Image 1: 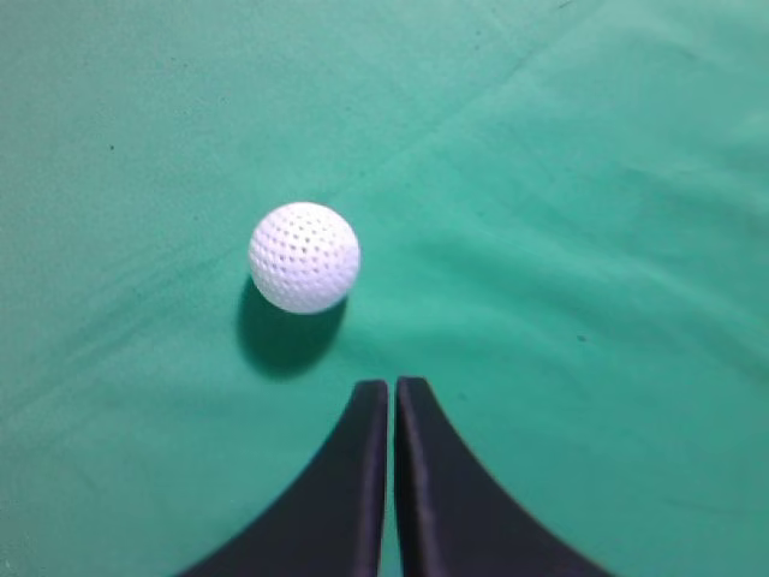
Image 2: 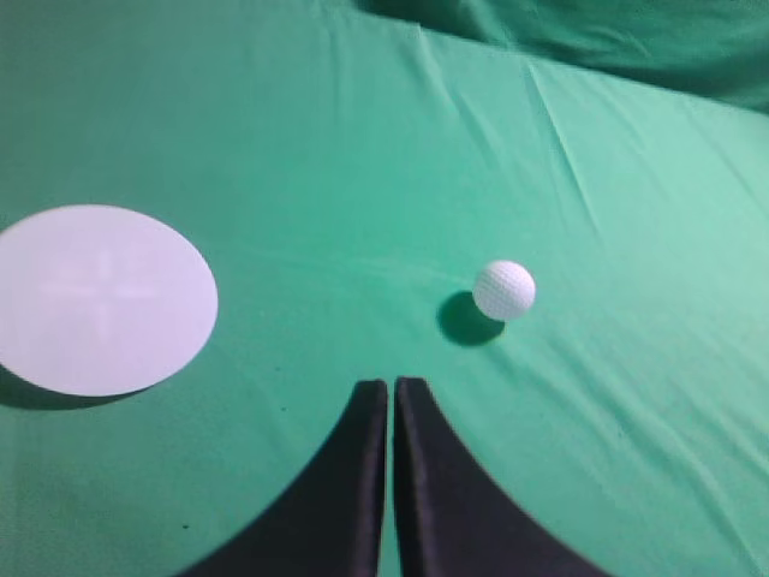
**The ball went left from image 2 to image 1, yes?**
Yes.

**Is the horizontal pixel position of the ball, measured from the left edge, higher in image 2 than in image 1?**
Yes.

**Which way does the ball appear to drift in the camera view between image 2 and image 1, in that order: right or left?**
Left.

